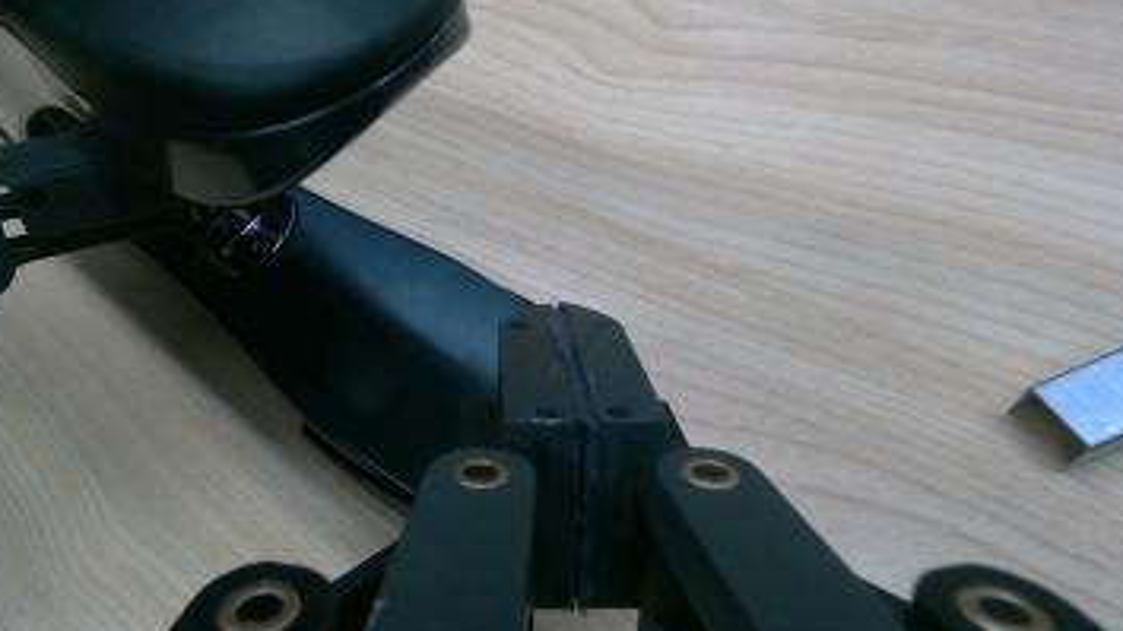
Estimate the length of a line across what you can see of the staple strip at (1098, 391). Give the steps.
True size ≈ 1.3 cm
Edge pixels: (1086, 362), (1120, 441)
Size in the image = sqrt((1120 - 1086)^2 + (441 - 362)^2) = 86 px
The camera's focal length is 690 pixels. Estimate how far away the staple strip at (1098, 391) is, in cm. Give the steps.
Depth = focal length * true size / size in the image = 690 * 1.3 / 86 = 10.4 cm
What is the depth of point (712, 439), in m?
0.133
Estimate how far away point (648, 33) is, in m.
0.207
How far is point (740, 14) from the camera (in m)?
0.202
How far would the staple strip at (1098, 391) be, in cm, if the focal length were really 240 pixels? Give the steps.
Depth = focal length * true size / size in the image = 240 * 1.3 / 86 = 3.6 cm
